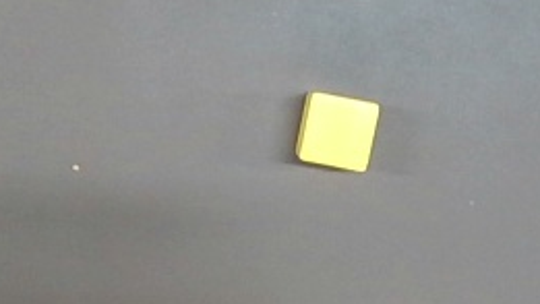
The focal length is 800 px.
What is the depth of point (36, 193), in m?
0.63
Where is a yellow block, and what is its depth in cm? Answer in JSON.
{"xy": [338, 127], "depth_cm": 57.2}
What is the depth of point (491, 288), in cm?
63.4
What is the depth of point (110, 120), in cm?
62.0
